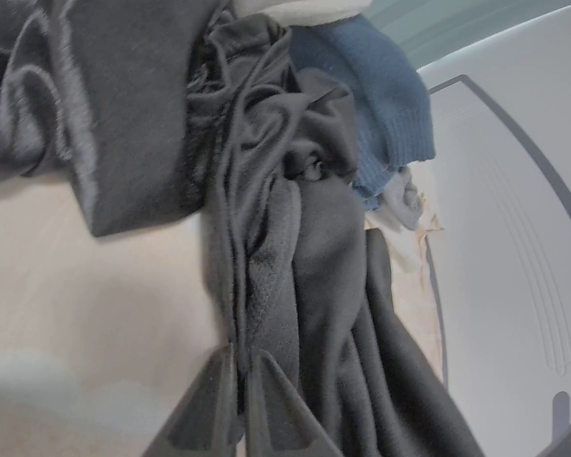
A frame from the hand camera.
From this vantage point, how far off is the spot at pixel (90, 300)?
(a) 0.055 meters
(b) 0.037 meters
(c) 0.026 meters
(a)
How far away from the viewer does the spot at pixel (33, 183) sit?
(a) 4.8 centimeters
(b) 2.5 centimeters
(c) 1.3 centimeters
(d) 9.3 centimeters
(a)
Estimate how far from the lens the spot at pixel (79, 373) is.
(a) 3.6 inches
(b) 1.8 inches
(b)
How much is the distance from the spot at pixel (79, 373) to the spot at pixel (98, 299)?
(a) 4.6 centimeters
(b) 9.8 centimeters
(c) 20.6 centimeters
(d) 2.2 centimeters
(d)
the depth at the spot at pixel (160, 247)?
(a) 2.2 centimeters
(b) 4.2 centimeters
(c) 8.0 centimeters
(c)
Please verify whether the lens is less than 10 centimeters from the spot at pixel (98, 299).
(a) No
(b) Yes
(b)
